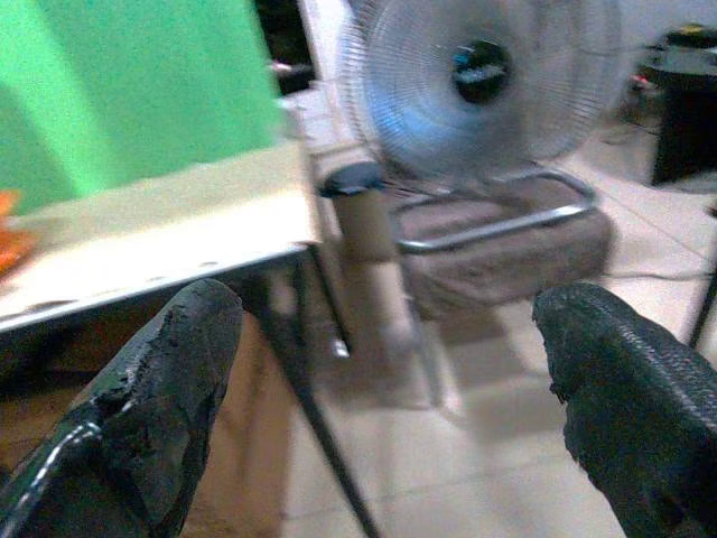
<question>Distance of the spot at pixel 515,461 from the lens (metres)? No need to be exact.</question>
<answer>0.84 m</answer>
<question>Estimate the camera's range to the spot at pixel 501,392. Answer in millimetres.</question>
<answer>961 mm</answer>
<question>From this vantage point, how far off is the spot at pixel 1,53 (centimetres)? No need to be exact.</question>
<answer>55 cm</answer>
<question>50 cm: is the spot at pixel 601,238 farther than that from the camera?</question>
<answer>Yes</answer>
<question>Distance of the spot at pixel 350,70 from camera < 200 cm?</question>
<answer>Yes</answer>
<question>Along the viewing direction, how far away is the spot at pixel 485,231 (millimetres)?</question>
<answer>796 mm</answer>
